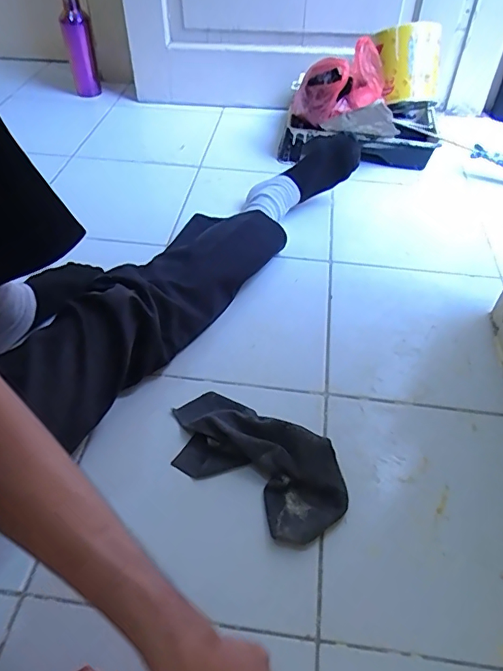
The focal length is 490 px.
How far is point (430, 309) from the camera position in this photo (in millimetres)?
804

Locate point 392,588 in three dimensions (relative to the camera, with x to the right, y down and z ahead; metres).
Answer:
(0.147, 0.264, 0.515)

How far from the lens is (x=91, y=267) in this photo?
0.84m

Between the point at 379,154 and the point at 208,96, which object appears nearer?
the point at 379,154

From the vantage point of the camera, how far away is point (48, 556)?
354mm

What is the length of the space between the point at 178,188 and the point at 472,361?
0.71 m

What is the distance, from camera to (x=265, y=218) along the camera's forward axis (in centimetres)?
87.6

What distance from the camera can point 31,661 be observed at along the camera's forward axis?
46.6 cm

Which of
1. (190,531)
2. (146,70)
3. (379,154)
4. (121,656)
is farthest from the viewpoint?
(146,70)

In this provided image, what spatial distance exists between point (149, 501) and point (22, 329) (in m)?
0.32

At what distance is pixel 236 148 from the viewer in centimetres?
118.8

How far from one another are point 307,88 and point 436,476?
2.628 ft

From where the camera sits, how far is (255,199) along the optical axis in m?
0.89

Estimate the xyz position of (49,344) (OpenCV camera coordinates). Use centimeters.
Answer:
(-23.7, 1.0, 57.9)

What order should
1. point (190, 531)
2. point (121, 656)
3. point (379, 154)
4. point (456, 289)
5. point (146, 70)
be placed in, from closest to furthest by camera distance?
point (121, 656) < point (190, 531) < point (456, 289) < point (379, 154) < point (146, 70)

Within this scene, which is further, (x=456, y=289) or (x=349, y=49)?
(x=349, y=49)

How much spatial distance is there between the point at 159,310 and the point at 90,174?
642 millimetres

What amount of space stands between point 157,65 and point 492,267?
3.102ft

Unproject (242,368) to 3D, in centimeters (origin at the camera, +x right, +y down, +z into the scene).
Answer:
(-1.3, 4.8, 71.1)

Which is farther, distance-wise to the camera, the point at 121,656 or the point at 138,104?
the point at 138,104

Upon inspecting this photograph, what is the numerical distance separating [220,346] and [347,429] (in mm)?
226

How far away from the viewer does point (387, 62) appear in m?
1.10

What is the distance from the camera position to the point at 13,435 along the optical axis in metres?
0.36
